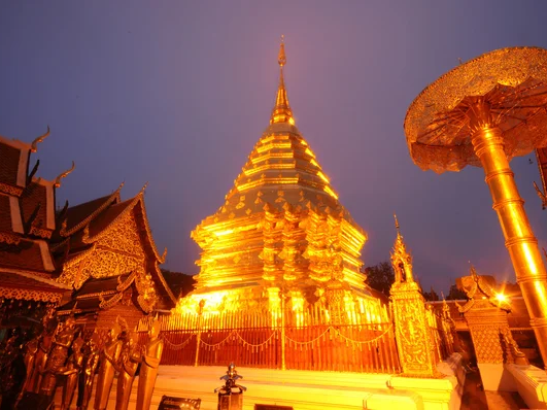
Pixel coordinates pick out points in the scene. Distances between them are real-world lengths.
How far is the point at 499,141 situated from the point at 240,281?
7494 millimetres

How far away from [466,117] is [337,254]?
6.07 meters

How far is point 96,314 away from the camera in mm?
6989

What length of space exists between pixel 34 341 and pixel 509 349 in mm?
10031

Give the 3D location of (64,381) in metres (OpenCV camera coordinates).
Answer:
(-3.36, 2.85, 5.13)

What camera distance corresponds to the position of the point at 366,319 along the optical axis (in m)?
5.27

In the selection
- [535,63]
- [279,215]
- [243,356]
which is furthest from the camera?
[279,215]

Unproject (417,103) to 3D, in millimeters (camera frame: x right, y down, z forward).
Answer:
(1812, -1269, 3792)

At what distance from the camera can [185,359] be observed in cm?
709

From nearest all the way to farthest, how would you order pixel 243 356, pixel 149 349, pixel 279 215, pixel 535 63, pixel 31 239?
pixel 535 63 → pixel 149 349 → pixel 243 356 → pixel 31 239 → pixel 279 215

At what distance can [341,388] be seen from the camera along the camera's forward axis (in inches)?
171

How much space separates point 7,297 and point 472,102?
799cm

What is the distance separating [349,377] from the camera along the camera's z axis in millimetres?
4783

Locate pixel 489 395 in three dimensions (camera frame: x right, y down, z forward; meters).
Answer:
(4.32, 3.79, 5.96)

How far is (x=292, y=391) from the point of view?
4.18 m

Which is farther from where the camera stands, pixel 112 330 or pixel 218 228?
pixel 218 228

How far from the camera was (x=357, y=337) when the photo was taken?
17.1 ft

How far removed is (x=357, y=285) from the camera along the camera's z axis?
10243 millimetres

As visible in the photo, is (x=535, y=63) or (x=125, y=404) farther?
(x=125, y=404)

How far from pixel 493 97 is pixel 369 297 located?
746 cm

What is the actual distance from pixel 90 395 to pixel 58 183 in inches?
272

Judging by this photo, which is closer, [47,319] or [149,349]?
[149,349]

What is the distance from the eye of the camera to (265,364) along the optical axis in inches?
236
